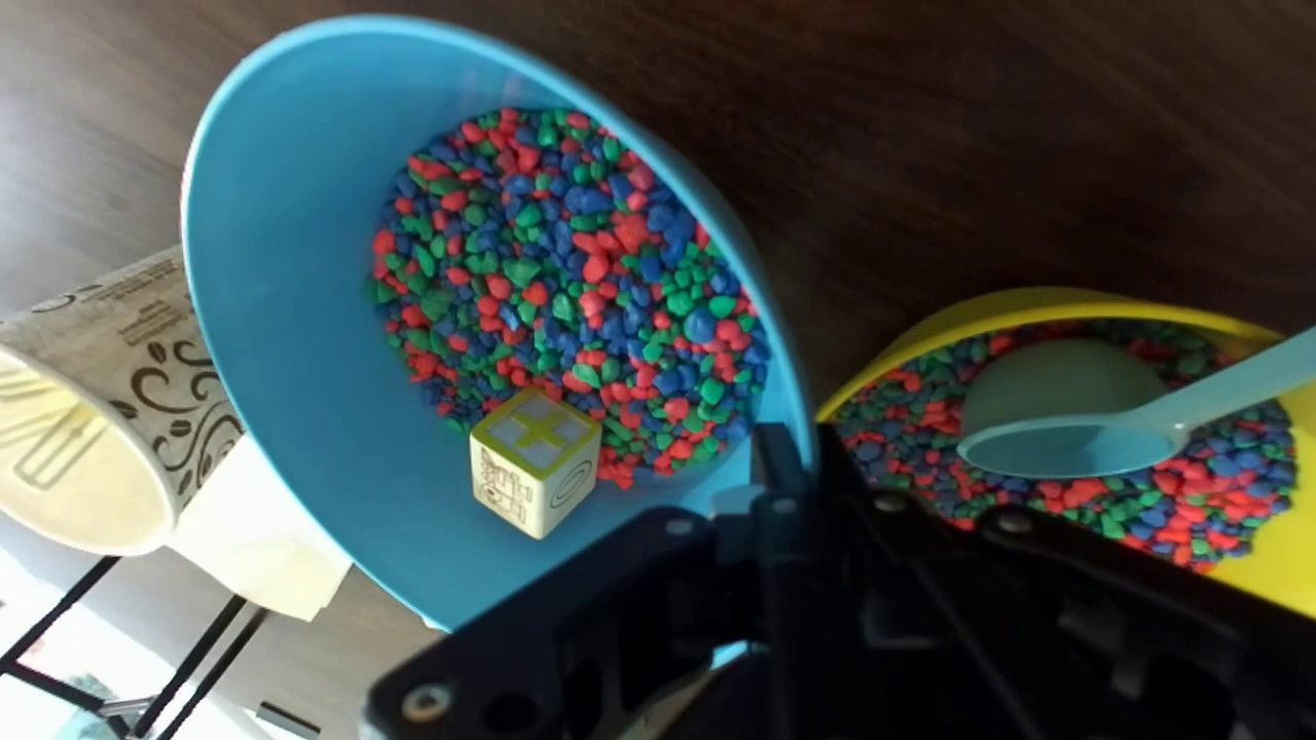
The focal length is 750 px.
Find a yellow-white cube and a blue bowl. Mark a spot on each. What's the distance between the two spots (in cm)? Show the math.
Yellow-white cube: pixel (536, 464), depth ≈ 23.1 cm
Blue bowl: pixel (299, 320), depth ≈ 23.0 cm
Difference across the image ≈ 8.4 cm
Depth difference = 23.1 - 23.0 = 0.1 cm
Distance = √(difference across the image² + depth difference²) = √(8.4² + 0.1²) = 8.4 cm
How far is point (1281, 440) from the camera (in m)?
0.226
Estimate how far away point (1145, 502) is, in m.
0.252
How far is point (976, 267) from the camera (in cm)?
25.4
